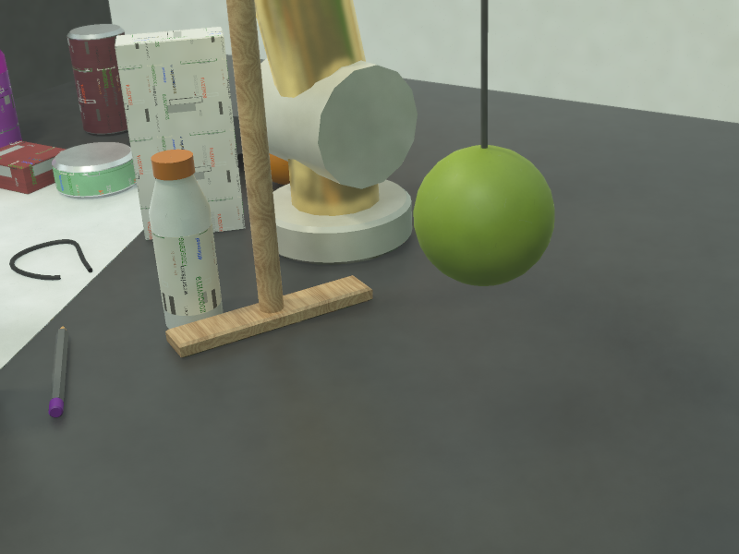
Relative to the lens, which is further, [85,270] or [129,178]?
[129,178]

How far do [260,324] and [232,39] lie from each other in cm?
20.9

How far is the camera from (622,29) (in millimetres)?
4034

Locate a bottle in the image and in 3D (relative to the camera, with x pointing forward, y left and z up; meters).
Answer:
[183,241], at (0.737, 0.135, 0.026)

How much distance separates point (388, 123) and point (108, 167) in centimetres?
33.1

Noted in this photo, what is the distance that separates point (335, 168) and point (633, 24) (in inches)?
136.59

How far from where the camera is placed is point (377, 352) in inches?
28.75

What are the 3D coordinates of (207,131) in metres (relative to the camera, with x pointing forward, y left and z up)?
(0.898, 0.143, 0.128)

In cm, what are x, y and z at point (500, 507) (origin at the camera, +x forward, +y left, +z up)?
(56.9, -7.3, -12.9)

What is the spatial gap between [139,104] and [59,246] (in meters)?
0.16

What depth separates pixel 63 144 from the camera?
120.6cm

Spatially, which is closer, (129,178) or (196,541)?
(196,541)

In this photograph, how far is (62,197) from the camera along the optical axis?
1044 mm

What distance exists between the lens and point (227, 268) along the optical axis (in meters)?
0.87

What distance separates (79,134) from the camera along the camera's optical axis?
4.065ft

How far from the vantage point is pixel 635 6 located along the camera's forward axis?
3971mm

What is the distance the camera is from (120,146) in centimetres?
107.3

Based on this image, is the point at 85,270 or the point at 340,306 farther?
the point at 85,270
